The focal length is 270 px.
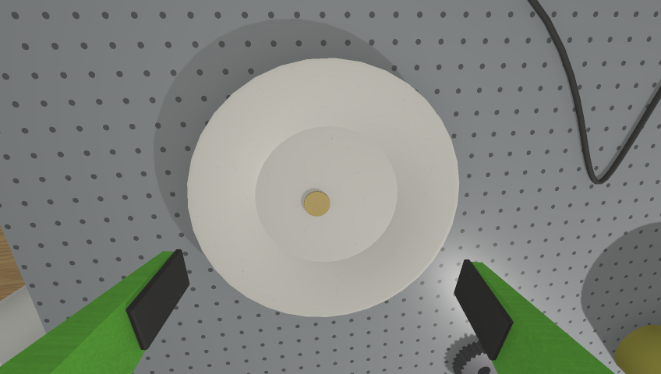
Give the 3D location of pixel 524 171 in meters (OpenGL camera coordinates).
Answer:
(0.153, 0.012, -0.211)

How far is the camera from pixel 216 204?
0.178 meters

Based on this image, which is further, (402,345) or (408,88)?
(402,345)

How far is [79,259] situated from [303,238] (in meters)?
0.161

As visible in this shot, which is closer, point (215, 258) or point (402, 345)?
point (215, 258)

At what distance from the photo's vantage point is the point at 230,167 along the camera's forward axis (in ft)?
0.569

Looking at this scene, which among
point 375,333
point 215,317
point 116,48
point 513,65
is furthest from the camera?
point 375,333

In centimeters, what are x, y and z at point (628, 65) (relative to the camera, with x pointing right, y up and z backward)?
(21.8, 8.9, -19.5)

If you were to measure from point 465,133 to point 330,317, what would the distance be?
0.185 m

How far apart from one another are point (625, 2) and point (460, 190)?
6.49 inches

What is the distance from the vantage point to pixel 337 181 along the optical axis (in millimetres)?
192

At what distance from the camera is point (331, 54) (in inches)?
6.75

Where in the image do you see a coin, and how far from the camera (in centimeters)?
(316,203), 19.3 centimeters

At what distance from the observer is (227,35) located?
16.2cm

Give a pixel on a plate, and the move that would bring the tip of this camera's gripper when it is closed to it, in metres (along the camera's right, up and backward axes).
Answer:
(337, 155), offset (0.008, 0.053, -0.090)

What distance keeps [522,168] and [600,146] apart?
0.066m

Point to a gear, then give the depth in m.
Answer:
[473,361], 0.247 m

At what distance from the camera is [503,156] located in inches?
8.07

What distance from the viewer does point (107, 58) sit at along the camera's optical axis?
0.159m

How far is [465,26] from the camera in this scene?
175 millimetres
